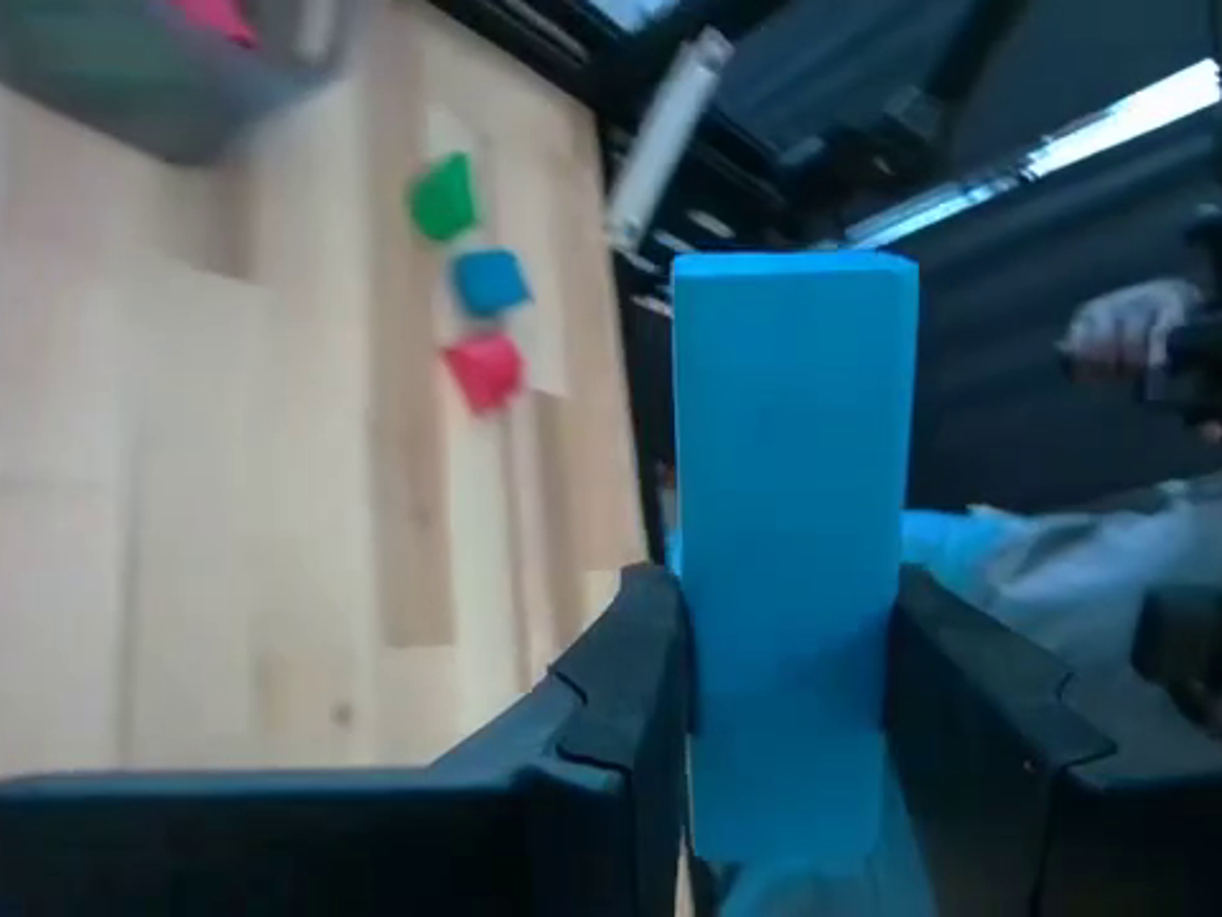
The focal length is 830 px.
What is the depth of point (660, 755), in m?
0.07
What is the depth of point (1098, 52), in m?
1.67
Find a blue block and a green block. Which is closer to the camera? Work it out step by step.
Blue block: pixel (793, 329), depth ≈ 8.4 cm
Green block: pixel (444, 192), depth ≈ 40.8 cm
Compare the depths: 8.4 < 40.8
Closer to the camera: blue block
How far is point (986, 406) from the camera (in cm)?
185.5
